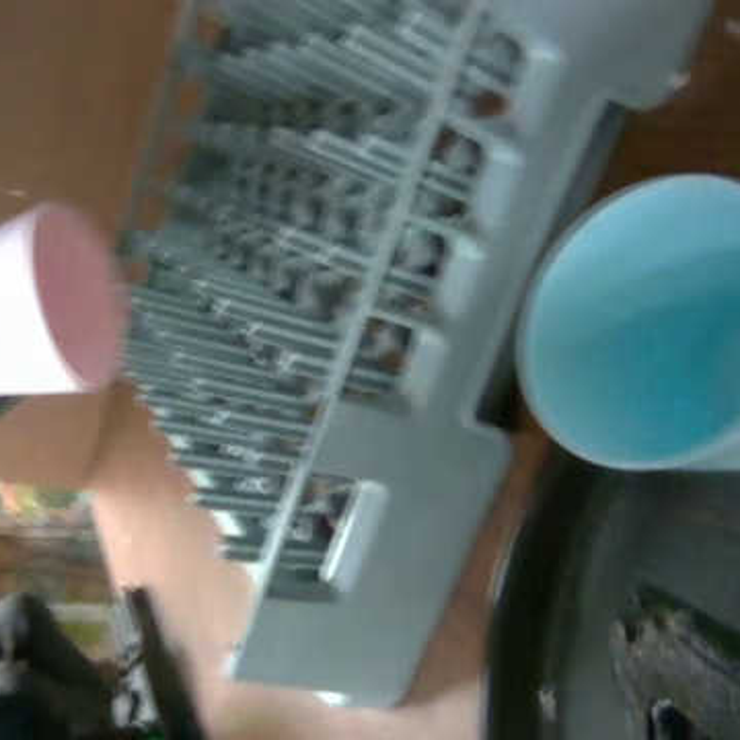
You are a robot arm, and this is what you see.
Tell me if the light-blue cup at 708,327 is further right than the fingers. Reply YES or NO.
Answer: YES.
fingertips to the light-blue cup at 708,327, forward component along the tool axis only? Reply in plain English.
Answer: The axial distance from the jaws to the light-blue cup at 708,327 is 14.2 cm.
